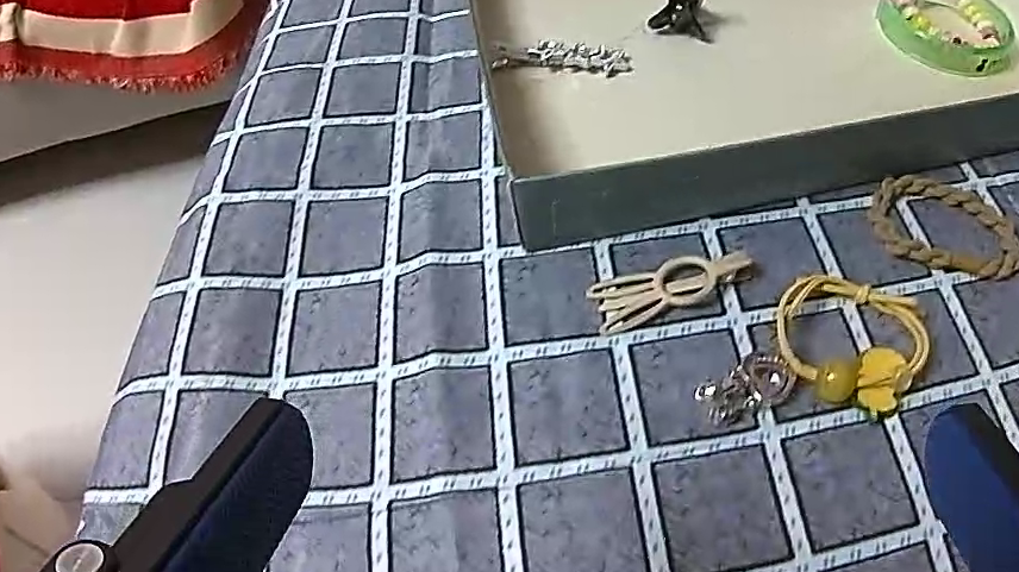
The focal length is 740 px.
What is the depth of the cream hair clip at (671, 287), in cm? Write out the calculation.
True span ≈ 5.4 cm
Edge pixels: (598, 311), (753, 262)
Span in the image = √((753 − 598)² + (311 − 262)²) = 163 px
Distance = focal length × true span ÷ span in the image = 740 × 5.4 ÷ 163 = 24.5 cm
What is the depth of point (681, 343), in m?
0.231
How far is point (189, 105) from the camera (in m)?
0.931
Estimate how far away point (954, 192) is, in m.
0.268
